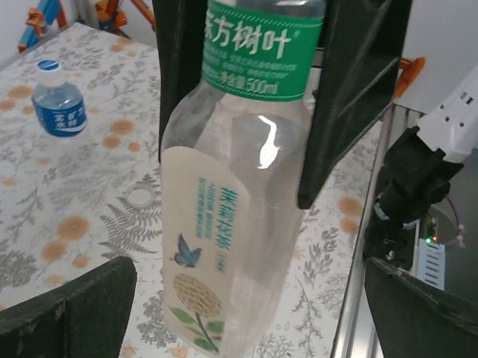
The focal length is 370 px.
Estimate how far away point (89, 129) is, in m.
0.623
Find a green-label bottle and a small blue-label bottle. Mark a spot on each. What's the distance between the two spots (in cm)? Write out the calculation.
Green-label bottle: at (231, 228), depth ≈ 14.8 cm
Small blue-label bottle: at (60, 103), depth ≈ 47.2 cm
Difference across the image ≈ 27.6 cm
Depth difference = 47.2 - 14.8 = 32.4 cm
Distance = sqrt(difference across the image^2 + depth difference^2) = sqrt(27.6^2 + 32.4^2) = 42.6 cm
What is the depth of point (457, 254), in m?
0.558
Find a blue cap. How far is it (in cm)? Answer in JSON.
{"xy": [47, 65], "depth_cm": 45.2}
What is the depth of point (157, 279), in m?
0.471
